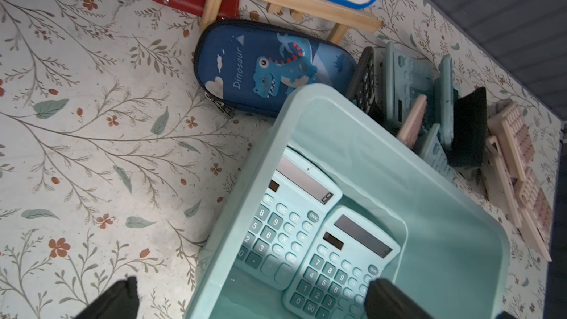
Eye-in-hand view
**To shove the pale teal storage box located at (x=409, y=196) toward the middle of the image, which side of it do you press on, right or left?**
Right

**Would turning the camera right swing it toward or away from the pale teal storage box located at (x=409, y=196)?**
Toward

